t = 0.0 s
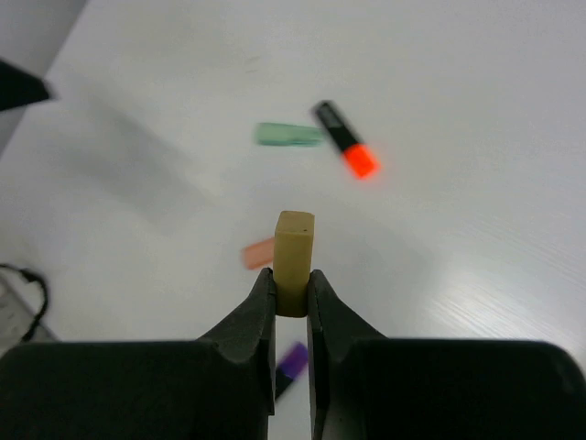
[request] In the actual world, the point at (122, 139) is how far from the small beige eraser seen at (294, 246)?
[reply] Looks like 50.0 centimetres.
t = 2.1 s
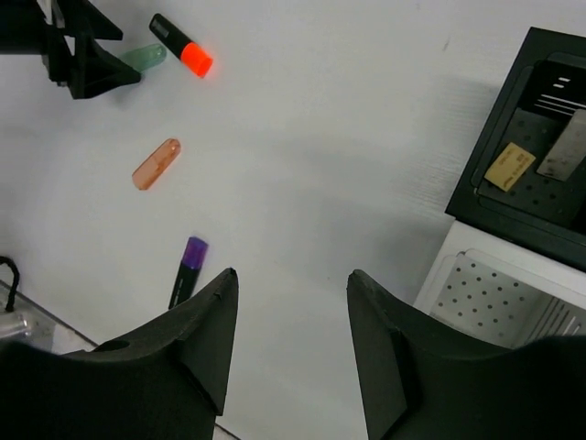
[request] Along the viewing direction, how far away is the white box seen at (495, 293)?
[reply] I'd estimate 29.5 centimetres.
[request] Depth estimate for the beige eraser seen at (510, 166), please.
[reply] 27.3 centimetres, roughly.
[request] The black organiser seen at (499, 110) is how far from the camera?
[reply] 19.5 centimetres or so.
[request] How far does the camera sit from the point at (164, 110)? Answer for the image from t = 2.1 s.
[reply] 45.6 centimetres, roughly.
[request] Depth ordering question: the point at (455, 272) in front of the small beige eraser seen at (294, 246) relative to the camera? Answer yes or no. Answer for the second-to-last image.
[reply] no
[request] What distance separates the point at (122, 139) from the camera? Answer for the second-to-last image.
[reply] Its depth is about 52.9 centimetres.
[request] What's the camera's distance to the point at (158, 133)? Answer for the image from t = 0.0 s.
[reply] The point at (158, 133) sits about 50.8 centimetres away.
